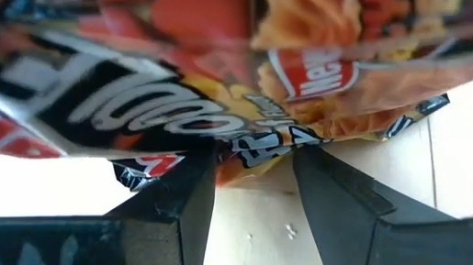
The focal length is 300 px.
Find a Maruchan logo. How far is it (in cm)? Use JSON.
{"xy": [315, 75], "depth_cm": 5.9}
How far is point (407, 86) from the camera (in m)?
0.065
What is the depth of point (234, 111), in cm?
7.3
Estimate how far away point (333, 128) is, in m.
0.089
